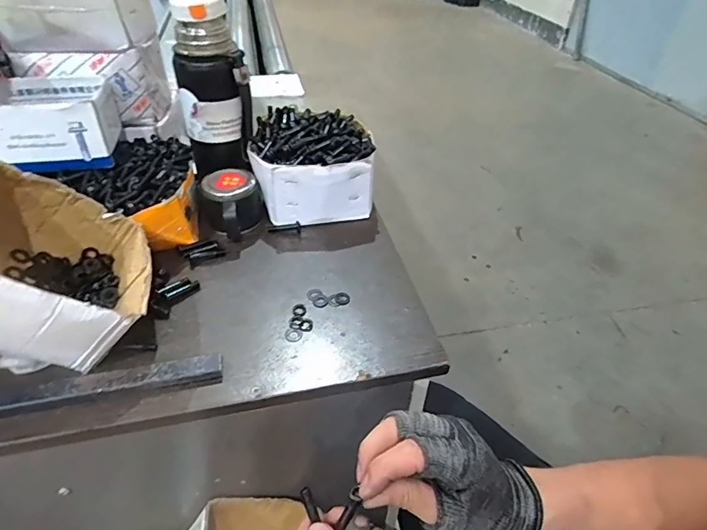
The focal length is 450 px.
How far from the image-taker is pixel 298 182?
0.51m

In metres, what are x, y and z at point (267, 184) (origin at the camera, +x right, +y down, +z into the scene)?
(-0.099, -0.094, 0.521)

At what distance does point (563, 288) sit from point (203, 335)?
1.31 meters

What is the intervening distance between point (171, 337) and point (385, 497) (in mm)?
236

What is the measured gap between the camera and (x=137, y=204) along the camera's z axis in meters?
0.45

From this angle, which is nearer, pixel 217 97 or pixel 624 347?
pixel 217 97

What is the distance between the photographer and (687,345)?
137.5 centimetres

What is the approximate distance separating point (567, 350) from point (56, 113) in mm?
1302

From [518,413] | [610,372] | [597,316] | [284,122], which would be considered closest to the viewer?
[284,122]

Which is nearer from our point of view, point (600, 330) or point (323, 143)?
point (323, 143)

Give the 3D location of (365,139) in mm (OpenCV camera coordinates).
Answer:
(15, -156, 561)

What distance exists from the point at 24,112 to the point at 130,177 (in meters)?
0.10

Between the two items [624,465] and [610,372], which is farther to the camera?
[610,372]

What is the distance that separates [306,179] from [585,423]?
1.00 m

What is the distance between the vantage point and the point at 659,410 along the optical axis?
118.5cm

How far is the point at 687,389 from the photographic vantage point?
1.27 metres

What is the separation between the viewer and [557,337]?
4.348ft

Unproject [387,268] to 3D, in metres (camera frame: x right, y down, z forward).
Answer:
(0.037, 0.004, 0.494)

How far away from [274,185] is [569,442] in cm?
97.4

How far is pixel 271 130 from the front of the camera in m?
0.56

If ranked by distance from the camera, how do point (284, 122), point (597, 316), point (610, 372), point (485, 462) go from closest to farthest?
point (485, 462) → point (284, 122) → point (610, 372) → point (597, 316)

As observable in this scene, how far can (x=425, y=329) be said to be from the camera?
431mm

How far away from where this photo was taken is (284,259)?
49.9 centimetres
